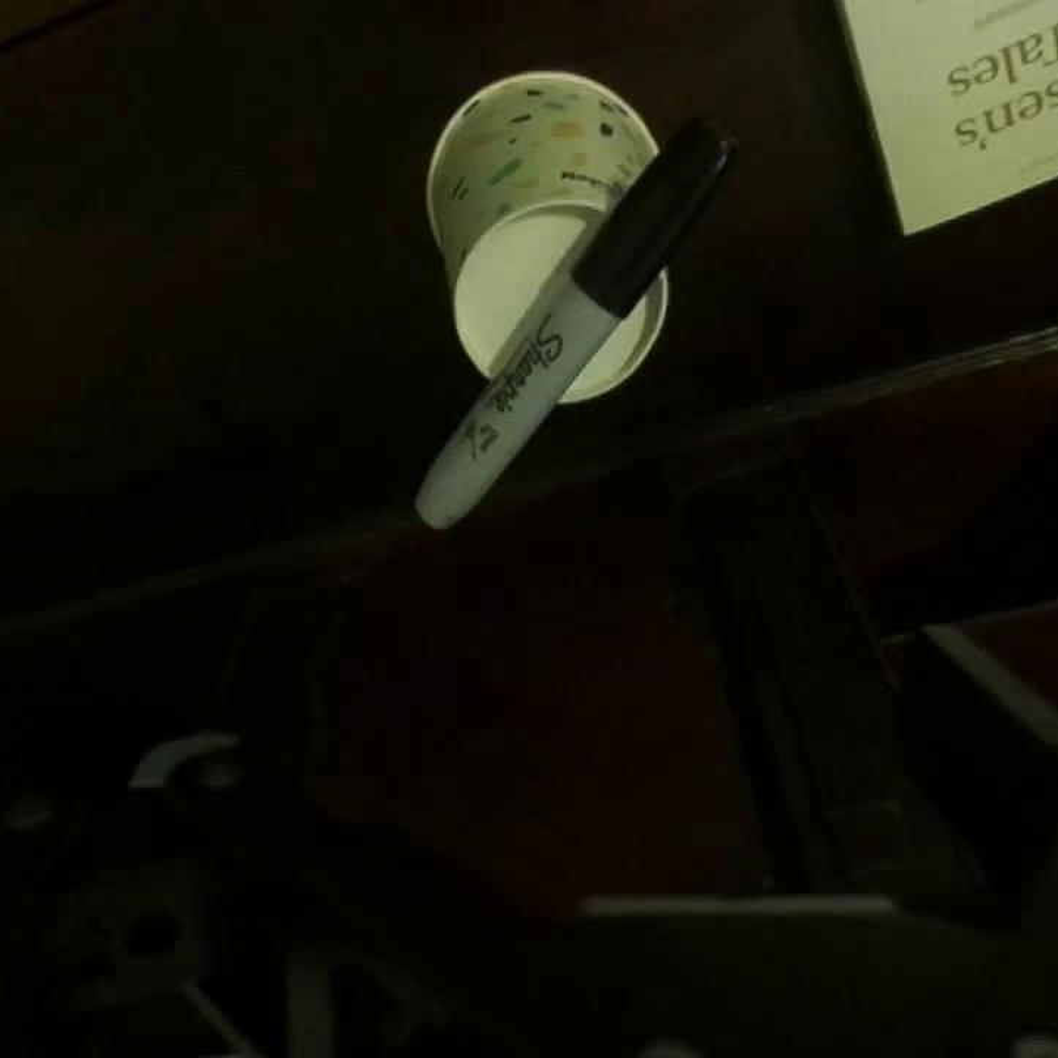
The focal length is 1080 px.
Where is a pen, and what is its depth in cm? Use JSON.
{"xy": [622, 262], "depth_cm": 28.3}
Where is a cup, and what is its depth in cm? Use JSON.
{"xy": [544, 149], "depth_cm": 32.4}
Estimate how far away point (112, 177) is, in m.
0.409
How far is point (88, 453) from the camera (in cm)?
47.3
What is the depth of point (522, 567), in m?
0.421
